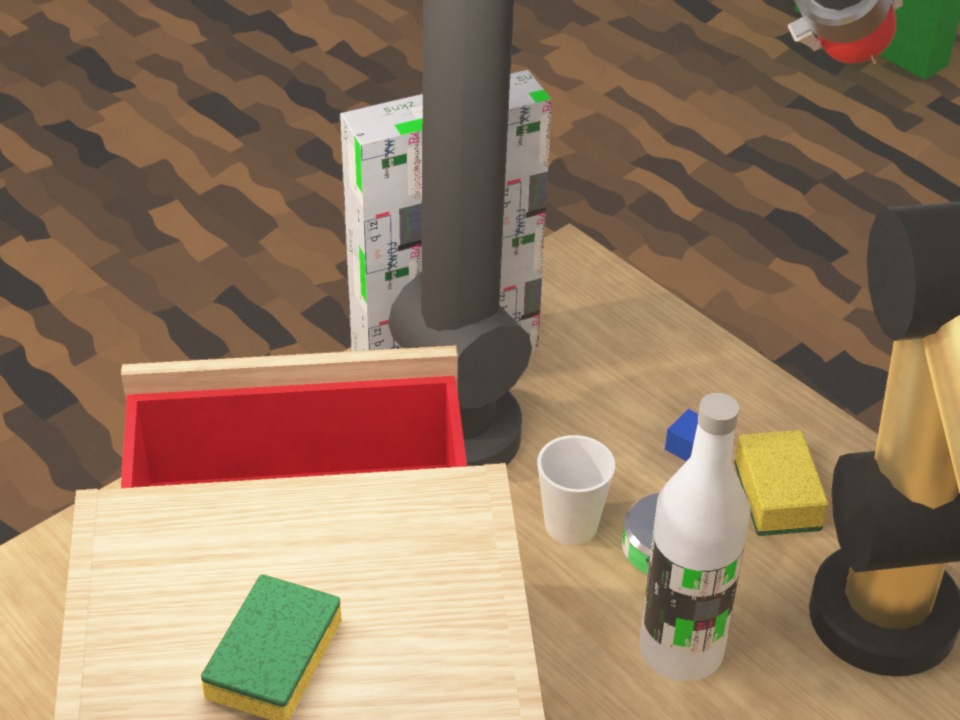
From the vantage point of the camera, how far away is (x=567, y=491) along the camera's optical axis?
1.545 metres

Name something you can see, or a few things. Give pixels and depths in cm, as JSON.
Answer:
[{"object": "bottle", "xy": [696, 553], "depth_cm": 138.1}, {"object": "sponge", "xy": [272, 648], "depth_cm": 111.7}]

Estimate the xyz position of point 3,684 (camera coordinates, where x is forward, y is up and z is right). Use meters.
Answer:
(1.483, -0.281, -0.413)

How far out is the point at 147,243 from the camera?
3132 mm

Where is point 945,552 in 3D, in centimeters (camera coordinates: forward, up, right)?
(141.3, -15.9, 38.5)

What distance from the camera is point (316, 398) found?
1395mm

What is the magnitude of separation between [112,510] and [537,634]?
455 millimetres

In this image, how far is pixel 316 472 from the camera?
4.771 feet

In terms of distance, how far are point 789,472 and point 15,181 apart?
2065 millimetres

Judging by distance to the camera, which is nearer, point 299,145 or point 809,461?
point 809,461

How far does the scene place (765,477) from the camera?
1.621 meters

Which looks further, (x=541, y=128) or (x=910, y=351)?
(x=541, y=128)

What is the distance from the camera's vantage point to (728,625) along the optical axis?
4.846 ft

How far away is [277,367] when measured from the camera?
137.8cm

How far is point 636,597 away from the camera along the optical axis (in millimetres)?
1564

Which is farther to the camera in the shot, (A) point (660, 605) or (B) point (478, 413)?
(B) point (478, 413)

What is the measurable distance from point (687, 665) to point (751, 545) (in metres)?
0.176

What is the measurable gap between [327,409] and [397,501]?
0.181 m
